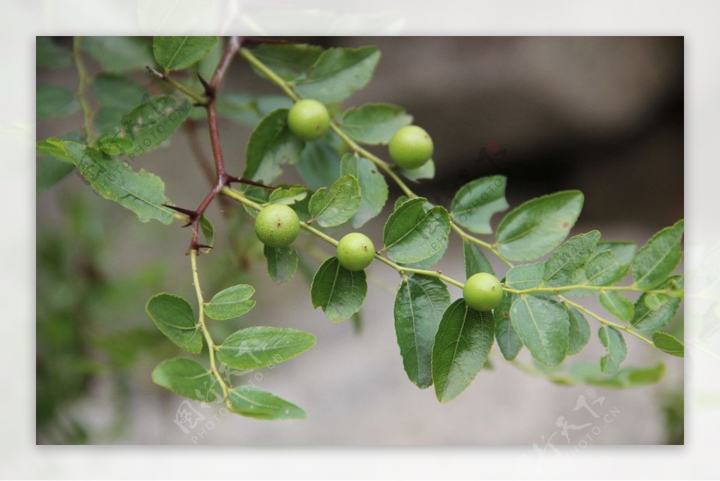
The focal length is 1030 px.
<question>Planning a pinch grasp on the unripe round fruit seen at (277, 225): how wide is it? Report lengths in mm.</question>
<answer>14 mm</answer>
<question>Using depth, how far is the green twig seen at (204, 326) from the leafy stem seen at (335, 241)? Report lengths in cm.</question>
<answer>4.9 cm</answer>
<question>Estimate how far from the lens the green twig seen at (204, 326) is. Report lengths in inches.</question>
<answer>12.9 in</answer>
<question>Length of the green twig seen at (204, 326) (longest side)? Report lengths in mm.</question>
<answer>48 mm</answer>
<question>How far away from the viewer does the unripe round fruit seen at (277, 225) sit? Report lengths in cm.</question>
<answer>32.3 cm</answer>
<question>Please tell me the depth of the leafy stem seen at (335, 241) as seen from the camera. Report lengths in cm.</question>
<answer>32.6 cm</answer>
